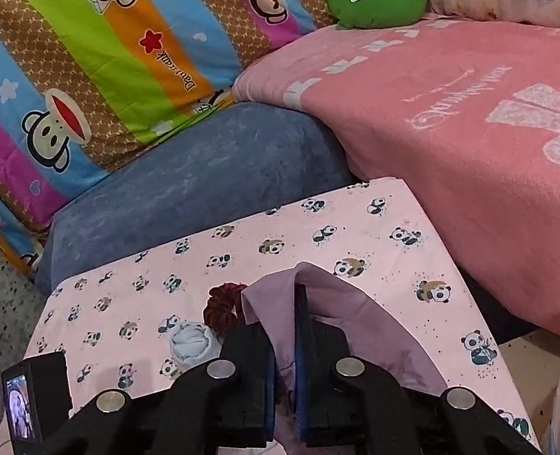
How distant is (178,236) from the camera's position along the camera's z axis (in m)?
0.666

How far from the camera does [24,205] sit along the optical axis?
79.4 centimetres

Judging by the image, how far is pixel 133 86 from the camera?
83.6 centimetres

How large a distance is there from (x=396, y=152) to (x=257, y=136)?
0.342 metres

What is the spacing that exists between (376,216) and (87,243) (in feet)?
1.864

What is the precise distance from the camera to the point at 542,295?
14.25 inches

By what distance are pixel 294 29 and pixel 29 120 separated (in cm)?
84.0

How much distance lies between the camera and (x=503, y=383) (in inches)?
8.83

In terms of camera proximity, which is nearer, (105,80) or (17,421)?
(17,421)

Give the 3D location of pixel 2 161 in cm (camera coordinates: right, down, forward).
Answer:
(-72.7, -16.6, 70.3)

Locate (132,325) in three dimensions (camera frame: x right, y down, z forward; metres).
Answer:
(-0.198, 0.133, 0.433)

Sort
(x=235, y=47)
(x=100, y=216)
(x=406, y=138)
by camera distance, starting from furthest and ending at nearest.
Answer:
1. (x=235, y=47)
2. (x=100, y=216)
3. (x=406, y=138)

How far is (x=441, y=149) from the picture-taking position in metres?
0.441

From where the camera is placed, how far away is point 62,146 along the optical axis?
31.60 inches

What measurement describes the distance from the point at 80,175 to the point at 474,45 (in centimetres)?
107.0

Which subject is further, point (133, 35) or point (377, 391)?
point (133, 35)

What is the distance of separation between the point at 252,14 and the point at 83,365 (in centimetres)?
99.0

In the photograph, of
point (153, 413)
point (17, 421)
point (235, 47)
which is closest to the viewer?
point (153, 413)

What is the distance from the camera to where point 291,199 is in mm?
785

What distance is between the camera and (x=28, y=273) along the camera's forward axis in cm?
84.4

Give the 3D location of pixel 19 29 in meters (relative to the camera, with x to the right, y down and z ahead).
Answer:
(-0.649, -0.481, 0.590)

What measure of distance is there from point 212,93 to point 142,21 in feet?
1.044

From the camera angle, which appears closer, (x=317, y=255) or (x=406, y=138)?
(x=317, y=255)
